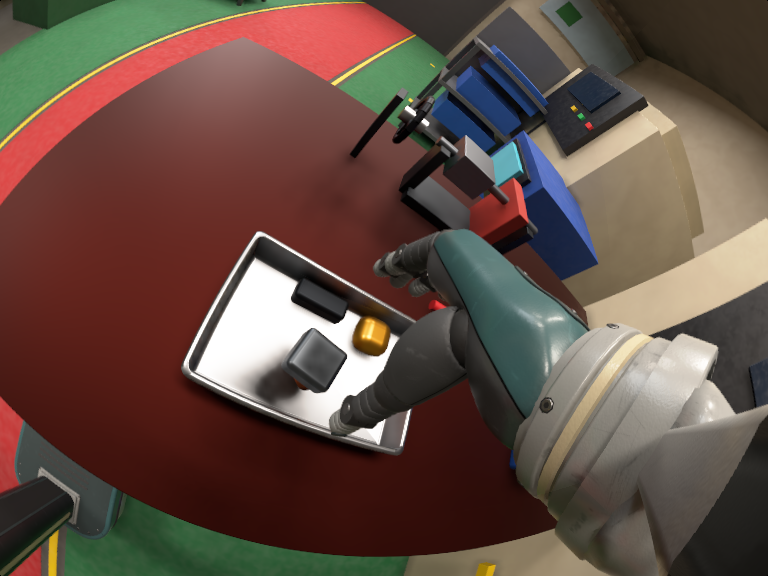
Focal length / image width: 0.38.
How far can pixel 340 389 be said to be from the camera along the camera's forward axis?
0.338 meters

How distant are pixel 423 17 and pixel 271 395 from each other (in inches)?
308.43

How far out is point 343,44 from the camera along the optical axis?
263.7 centimetres

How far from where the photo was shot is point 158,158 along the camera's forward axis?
0.964ft

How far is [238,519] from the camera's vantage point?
212 millimetres

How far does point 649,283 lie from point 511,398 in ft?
4.215

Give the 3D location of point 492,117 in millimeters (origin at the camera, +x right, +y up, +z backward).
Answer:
(956, 1503, -2116)

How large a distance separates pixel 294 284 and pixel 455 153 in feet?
1.200

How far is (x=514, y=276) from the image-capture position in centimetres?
9.7

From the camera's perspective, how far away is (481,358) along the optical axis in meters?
0.080

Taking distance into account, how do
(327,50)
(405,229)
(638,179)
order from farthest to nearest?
(327,50) → (638,179) → (405,229)

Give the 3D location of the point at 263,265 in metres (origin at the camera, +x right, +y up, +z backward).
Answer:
(-0.150, 0.028, -0.339)

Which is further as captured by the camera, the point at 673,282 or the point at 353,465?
the point at 673,282

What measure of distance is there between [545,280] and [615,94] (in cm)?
169.9

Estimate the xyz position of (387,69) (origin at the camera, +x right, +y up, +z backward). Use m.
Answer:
(0.044, 2.771, -2.935)

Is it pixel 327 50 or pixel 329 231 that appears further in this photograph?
pixel 327 50

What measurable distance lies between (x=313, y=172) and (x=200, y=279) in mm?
261

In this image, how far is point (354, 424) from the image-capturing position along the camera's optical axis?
0.140m

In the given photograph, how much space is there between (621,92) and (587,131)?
46.4cm

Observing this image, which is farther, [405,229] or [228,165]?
[405,229]

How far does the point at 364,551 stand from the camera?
264 mm

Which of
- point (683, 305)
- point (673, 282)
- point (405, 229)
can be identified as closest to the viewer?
point (405, 229)

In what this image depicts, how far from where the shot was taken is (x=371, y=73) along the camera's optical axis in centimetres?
263.1
